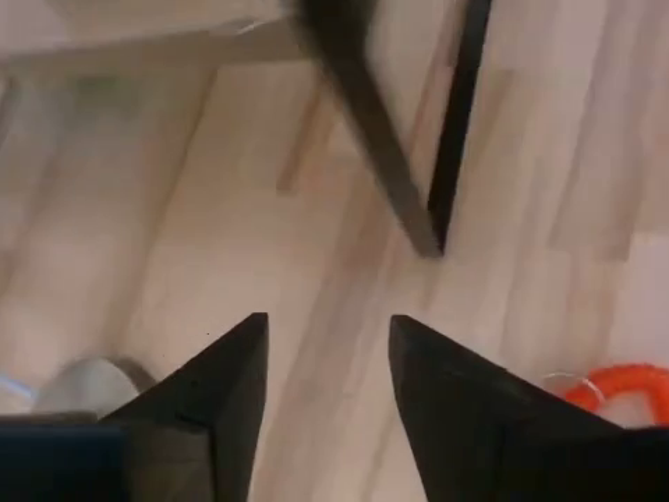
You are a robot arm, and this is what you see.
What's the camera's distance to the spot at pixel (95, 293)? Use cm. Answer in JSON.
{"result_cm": 27.4}

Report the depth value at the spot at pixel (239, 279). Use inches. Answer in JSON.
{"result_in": 9.3}

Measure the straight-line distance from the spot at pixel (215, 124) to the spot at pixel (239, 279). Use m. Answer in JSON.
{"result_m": 0.104}

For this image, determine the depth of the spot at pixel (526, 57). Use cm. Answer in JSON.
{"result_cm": 21.5}

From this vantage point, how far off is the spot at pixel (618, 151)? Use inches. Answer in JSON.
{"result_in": 7.5}

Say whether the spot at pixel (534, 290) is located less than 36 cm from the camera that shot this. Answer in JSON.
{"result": true}

